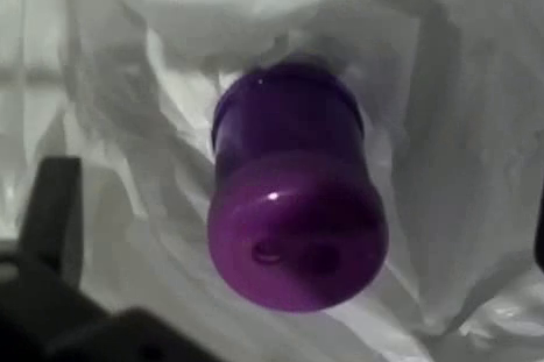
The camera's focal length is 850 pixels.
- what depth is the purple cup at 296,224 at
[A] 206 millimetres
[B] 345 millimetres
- A
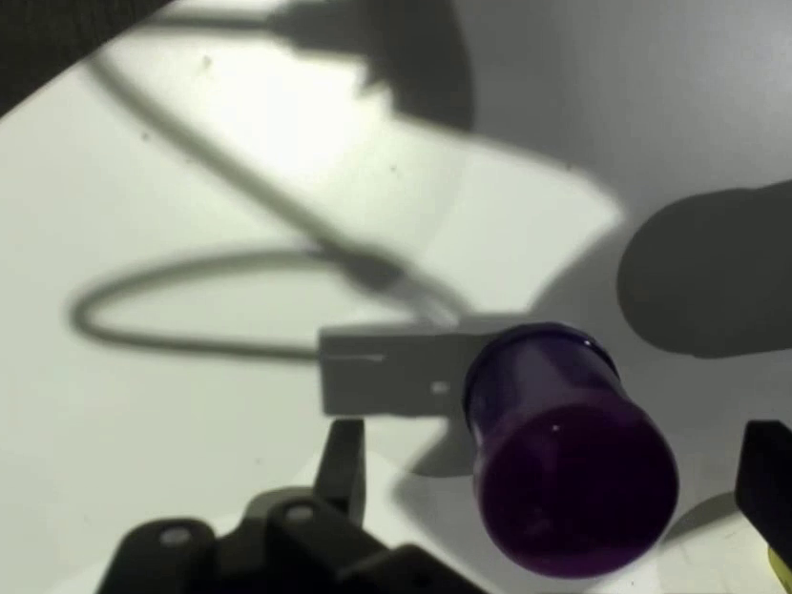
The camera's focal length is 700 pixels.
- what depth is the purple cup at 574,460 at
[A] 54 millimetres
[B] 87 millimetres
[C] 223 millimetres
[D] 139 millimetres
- D
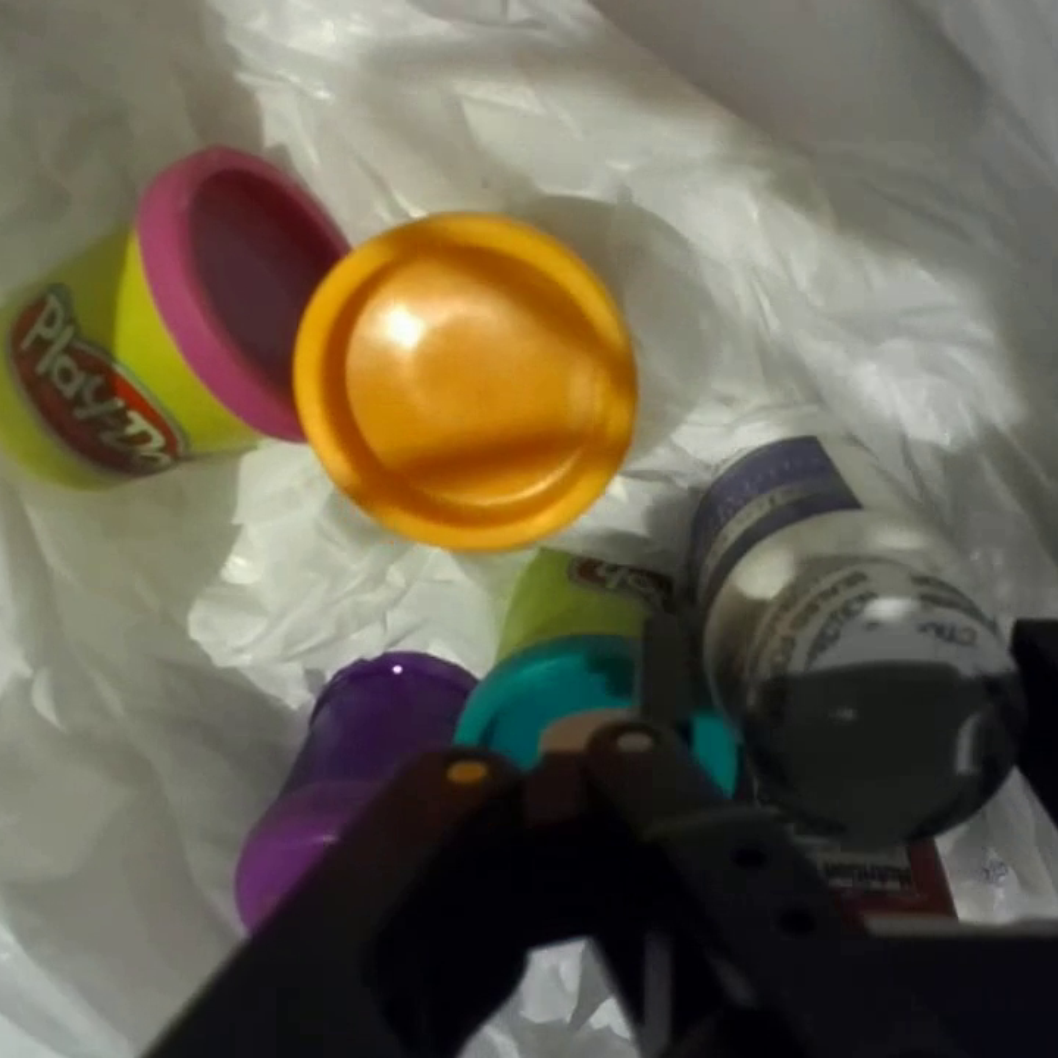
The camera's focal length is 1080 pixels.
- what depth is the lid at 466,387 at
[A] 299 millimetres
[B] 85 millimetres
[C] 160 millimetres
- C
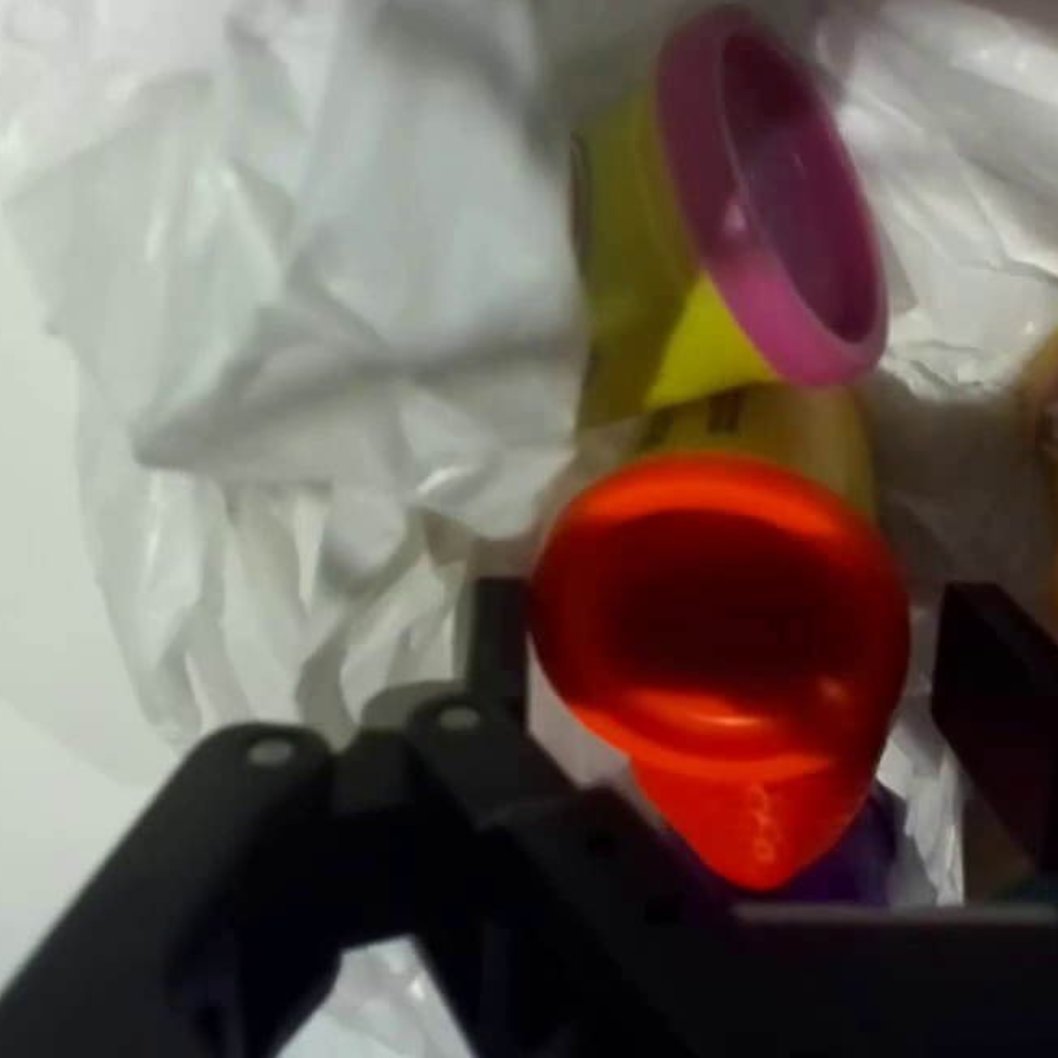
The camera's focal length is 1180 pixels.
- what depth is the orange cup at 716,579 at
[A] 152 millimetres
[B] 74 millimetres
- A
